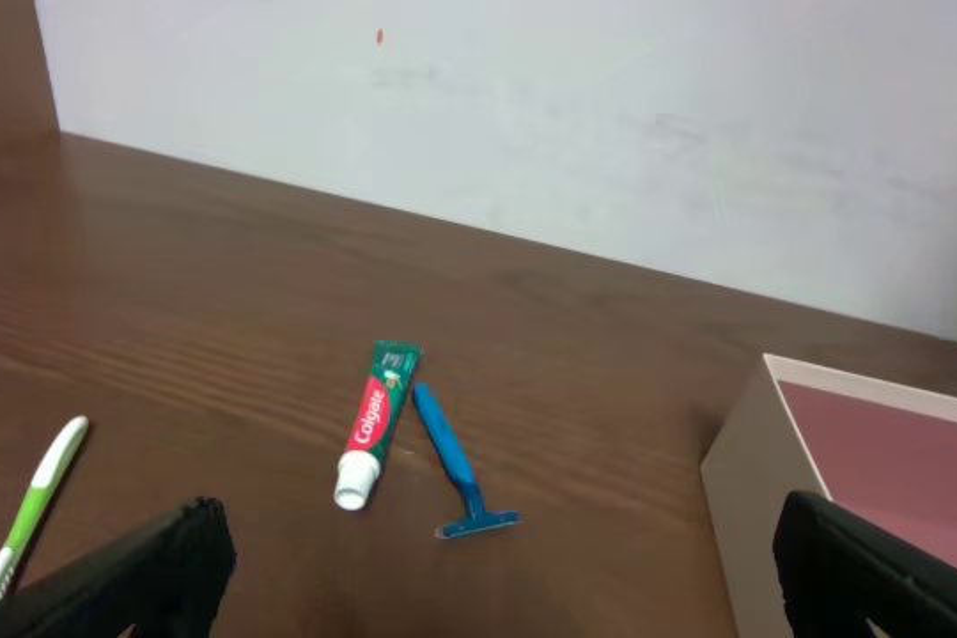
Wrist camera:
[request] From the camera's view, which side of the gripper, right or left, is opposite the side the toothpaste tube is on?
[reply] Right
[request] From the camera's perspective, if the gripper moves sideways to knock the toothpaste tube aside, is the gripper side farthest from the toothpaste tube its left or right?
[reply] Right
